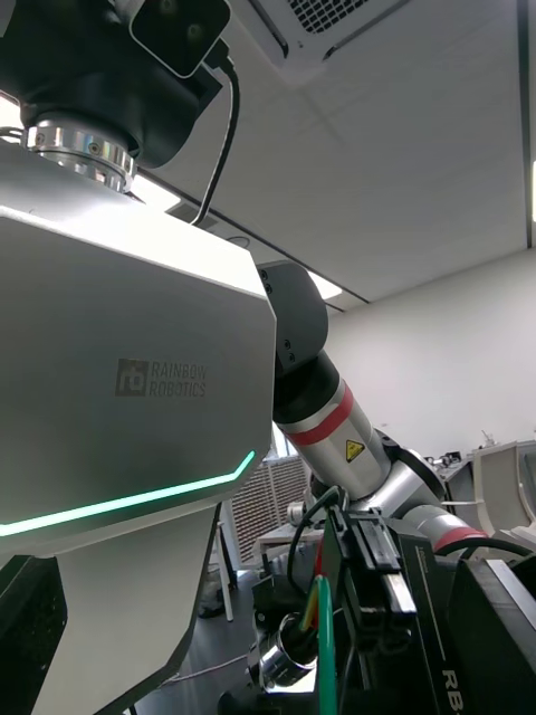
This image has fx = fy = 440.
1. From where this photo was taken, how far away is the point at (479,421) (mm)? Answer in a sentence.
The range from the camera to the point at (479,421) is 4747 millimeters.
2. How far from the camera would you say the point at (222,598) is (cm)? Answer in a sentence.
The point at (222,598) appears at a camera distance of 333.4 centimeters.
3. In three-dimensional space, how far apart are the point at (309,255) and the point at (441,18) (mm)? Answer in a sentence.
The point at (441,18) lies at a distance from the point at (309,255) of about 2139 millimeters.
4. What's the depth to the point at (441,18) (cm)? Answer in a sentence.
Seen from the camera, the point at (441,18) lies at a depth of 176.9 centimeters.
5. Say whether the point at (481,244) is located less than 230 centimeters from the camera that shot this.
No.
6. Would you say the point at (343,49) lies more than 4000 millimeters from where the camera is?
No.
